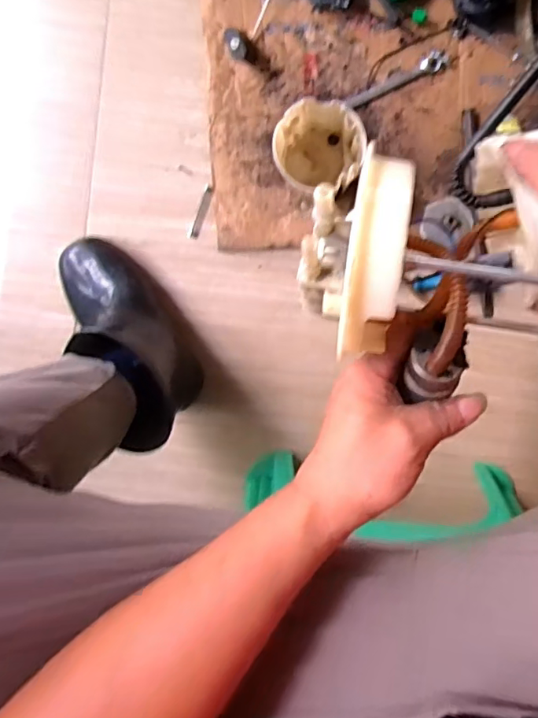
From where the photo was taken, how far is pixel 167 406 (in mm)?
584

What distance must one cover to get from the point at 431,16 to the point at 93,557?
67.4 centimetres

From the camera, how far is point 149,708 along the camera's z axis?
276mm

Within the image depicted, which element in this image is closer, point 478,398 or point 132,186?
point 478,398

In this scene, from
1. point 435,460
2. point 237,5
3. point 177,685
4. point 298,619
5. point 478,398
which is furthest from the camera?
point 435,460

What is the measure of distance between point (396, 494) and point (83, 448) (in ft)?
0.89

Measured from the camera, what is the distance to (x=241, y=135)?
0.66 m

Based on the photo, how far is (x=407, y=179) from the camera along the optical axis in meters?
0.24

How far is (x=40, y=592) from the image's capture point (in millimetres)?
321

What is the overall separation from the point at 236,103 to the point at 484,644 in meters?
0.61

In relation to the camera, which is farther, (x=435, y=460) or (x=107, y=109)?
(x=435, y=460)

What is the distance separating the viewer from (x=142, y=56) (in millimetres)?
645

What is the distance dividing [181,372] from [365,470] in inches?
16.42

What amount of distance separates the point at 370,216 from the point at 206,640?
218 mm

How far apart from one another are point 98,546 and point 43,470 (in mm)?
88

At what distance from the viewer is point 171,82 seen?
655mm

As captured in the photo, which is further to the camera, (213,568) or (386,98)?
(386,98)

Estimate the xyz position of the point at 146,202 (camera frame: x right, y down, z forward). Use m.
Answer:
(-0.157, -0.208, 0.686)

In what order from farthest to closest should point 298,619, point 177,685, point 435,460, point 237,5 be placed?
point 435,460 → point 237,5 → point 298,619 → point 177,685

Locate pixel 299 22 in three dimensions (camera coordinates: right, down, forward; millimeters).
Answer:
(37, -435, 617)

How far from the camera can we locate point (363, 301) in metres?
0.25

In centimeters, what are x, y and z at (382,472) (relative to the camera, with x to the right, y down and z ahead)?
(6.2, 5.9, 29.0)

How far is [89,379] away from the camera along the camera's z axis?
0.50 m
